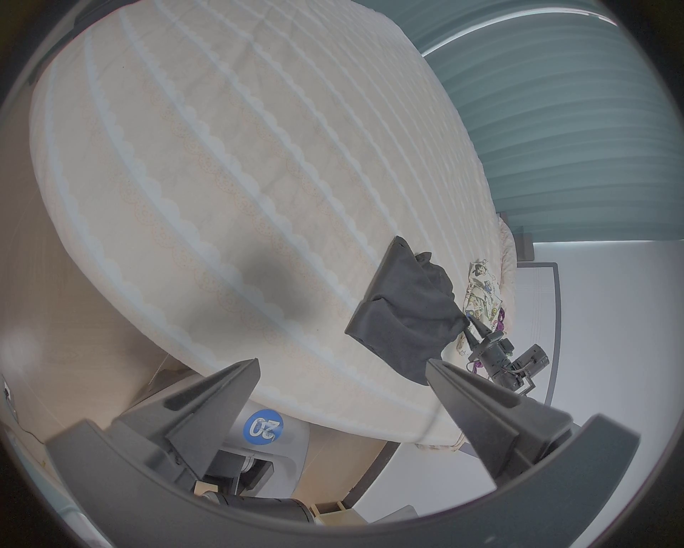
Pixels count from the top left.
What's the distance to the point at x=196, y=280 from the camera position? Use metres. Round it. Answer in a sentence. The camera sees the point at x=196, y=280 at a depth of 0.14 metres.
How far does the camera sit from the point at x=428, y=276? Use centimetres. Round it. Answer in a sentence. The point at x=428, y=276 appears at a camera distance of 35 centimetres.
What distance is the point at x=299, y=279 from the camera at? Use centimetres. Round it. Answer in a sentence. Looking through the camera, the point at x=299, y=279 is about 20 centimetres away.
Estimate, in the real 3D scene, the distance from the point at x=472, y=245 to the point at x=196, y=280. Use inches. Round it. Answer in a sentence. A straight line from the point at x=472, y=245 to the point at x=196, y=280 would be 31 inches long.
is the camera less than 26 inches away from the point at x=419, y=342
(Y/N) Y
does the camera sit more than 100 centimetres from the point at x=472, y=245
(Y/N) N
